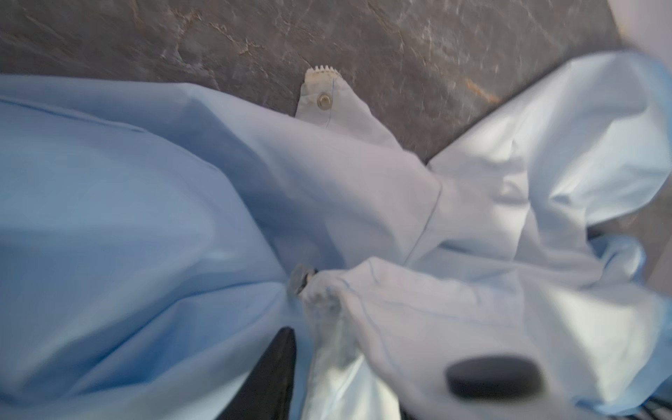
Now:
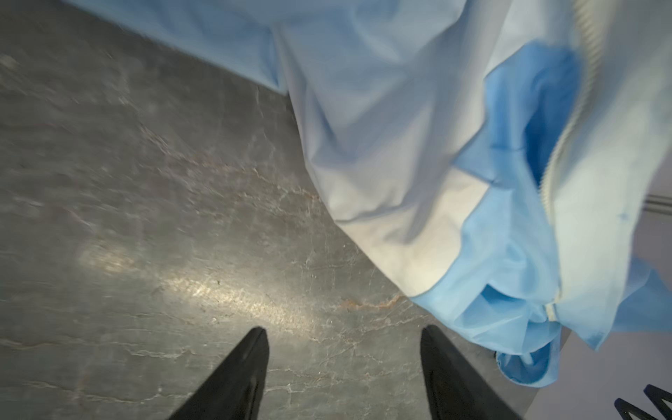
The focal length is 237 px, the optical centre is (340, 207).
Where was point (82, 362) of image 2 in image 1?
out of view
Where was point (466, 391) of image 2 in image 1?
on the gripper
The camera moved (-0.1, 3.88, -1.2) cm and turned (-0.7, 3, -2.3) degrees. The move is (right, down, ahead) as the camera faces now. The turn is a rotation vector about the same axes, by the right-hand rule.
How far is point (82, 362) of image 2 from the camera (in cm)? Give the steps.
In image 1: out of view, so can't triangulate
Depth by eye: about 17.0 cm
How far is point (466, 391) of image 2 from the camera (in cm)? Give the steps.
In image 1: it moves with the camera, so can't triangulate
Depth by eye: about 6.1 cm
